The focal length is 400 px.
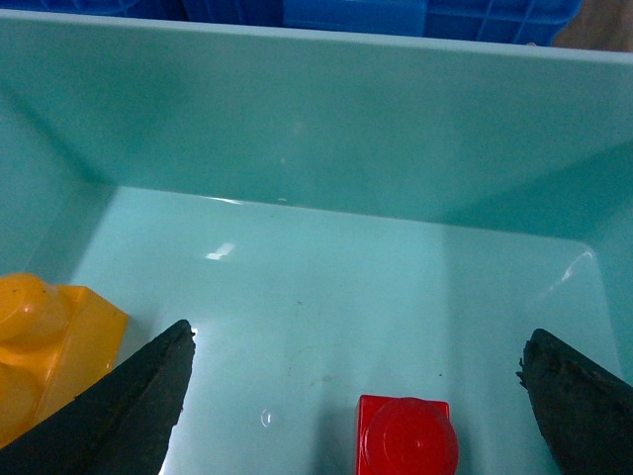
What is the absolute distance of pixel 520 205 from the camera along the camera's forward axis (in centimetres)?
19.2

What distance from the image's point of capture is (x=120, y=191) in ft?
0.757

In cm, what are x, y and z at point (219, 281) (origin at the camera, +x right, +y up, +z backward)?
(-5.2, -1.7, -20.1)

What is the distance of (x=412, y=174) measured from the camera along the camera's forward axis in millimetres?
185

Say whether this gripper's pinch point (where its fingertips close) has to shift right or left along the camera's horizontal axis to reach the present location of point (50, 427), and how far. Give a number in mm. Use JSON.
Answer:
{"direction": "left", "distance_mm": 54}

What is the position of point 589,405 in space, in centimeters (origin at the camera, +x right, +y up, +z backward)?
(5.4, -3.2, -8.0)

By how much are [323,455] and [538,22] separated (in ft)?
1.025

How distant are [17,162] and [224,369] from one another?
144 millimetres

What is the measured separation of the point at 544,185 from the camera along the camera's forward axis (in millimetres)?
178

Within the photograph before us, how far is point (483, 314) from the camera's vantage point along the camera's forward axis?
188mm

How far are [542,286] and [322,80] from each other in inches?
5.64

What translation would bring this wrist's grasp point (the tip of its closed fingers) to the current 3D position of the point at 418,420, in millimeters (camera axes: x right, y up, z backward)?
(19, -27, -14)

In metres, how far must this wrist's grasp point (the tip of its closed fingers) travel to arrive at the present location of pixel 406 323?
0.093

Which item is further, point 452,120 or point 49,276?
point 49,276

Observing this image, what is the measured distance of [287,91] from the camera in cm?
15.8

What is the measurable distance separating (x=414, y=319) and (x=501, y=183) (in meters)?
0.075

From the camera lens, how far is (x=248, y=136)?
18.2 cm

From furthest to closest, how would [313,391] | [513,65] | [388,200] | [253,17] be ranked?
1. [253,17]
2. [388,200]
3. [313,391]
4. [513,65]

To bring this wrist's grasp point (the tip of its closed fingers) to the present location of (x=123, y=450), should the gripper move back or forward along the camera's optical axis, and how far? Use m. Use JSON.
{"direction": "back", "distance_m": 0.028}

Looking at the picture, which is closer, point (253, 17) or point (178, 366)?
point (178, 366)

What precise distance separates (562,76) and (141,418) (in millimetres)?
160

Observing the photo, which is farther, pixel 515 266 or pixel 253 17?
pixel 253 17

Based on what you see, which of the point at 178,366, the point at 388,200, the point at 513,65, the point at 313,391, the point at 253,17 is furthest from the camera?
the point at 253,17

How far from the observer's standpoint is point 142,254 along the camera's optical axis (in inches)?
8.27

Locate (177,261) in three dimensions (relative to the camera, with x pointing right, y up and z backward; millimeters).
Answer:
(-75, -7, -207)

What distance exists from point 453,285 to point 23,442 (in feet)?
0.573

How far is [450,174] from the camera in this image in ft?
0.596
